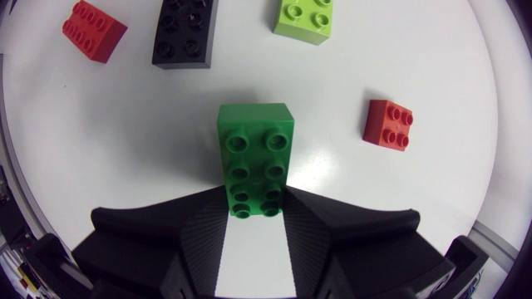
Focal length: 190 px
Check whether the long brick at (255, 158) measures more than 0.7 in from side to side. Yes
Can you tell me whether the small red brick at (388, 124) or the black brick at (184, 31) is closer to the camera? The black brick
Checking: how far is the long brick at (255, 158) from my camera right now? 3.2 in
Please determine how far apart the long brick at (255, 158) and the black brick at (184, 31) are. 3.0 in
